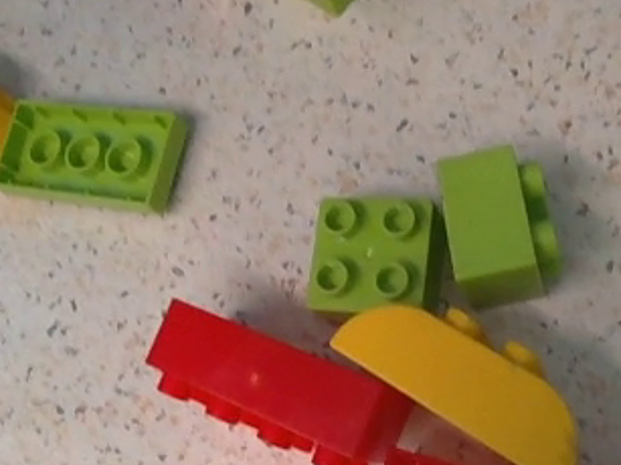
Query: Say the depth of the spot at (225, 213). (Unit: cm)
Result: 24.9 cm or so.
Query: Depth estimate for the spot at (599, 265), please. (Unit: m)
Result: Its depth is about 0.205 m.
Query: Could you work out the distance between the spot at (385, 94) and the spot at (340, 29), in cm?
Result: Approximately 2.9 cm.
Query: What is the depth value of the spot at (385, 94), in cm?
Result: Looks like 24.3 cm.
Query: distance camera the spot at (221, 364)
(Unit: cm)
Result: 19.9 cm, roughly.
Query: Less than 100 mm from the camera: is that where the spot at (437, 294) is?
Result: No
